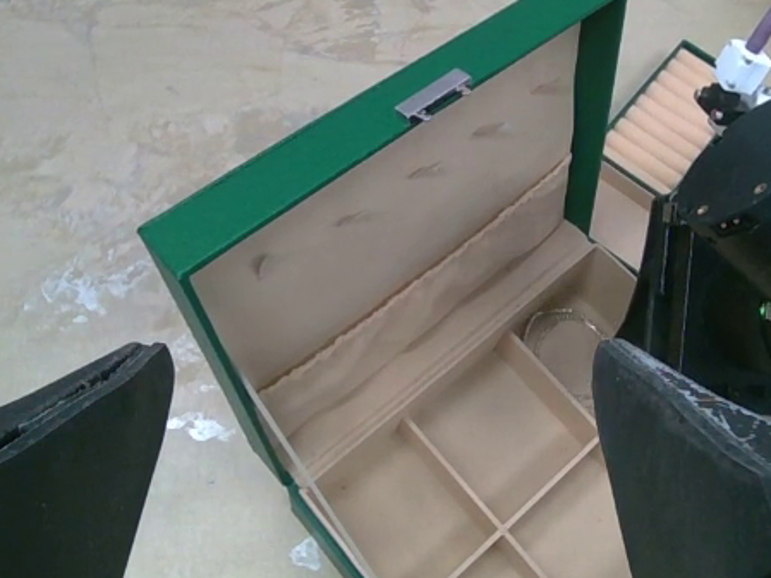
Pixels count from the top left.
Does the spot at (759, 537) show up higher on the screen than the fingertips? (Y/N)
N

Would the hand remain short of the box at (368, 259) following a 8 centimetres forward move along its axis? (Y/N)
Y

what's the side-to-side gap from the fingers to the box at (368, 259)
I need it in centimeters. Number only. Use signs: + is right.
-1.4

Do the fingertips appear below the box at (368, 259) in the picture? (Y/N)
Y

